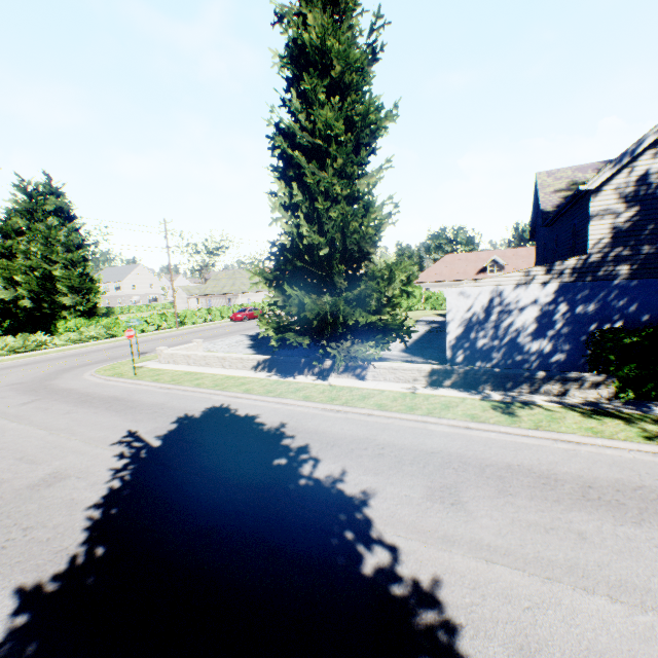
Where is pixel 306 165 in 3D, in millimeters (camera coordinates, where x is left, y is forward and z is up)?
(797, 11867, 5915)

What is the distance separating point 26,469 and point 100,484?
252cm

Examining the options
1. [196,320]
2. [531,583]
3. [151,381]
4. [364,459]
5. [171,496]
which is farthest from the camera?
[196,320]

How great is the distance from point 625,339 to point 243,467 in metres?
11.0

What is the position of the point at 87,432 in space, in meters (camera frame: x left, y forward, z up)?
(7.26, 9.91, -3.11)

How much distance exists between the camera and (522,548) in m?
4.79

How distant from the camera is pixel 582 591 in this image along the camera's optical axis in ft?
13.4

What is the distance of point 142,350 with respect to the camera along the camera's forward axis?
2420cm

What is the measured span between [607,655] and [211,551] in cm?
499

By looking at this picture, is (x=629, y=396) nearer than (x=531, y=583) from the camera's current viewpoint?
No

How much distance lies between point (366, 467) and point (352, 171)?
10.2m

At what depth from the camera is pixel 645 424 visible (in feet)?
26.6

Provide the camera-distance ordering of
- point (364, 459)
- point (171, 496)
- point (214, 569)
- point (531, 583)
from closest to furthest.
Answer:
point (531, 583), point (214, 569), point (171, 496), point (364, 459)

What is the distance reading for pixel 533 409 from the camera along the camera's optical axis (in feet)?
30.7

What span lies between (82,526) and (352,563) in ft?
15.8

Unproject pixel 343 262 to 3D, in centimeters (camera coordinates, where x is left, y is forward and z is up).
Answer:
(-64, 1416, 285)

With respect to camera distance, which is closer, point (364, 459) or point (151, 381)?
point (364, 459)

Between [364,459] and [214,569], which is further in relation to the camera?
[364,459]

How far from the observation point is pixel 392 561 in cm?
470

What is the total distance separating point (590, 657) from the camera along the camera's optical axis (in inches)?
134

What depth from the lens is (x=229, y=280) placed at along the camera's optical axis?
64.2m

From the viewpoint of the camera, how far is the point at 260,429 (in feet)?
30.9

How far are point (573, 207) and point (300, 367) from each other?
45.9 ft
